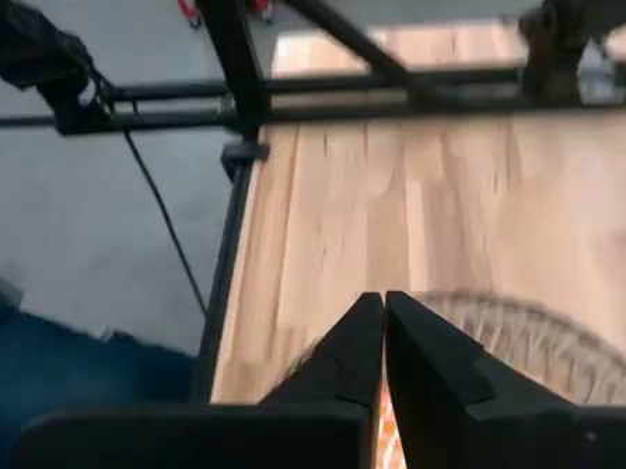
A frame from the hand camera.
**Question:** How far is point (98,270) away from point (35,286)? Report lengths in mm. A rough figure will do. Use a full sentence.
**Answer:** As the crow flies, point (98,270) to point (35,286) is 200 millimeters.

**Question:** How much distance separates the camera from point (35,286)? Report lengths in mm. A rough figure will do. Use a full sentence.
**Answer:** Measured from the camera, point (35,286) is 1430 millimeters away.

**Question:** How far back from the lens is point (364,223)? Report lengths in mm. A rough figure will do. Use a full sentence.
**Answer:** The distance from the camera to point (364,223) is 492 millimeters.

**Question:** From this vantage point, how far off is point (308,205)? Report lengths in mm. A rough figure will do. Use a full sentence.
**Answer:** The camera sees point (308,205) at a depth of 515 millimeters.

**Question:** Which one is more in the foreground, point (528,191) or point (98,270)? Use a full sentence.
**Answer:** In the depth comparison of point (528,191) and point (98,270), the closer one is point (528,191).

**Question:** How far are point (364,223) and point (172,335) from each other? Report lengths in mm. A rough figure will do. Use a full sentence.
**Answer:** The Euclidean distance from point (364,223) to point (172,335) measures 948 millimeters.

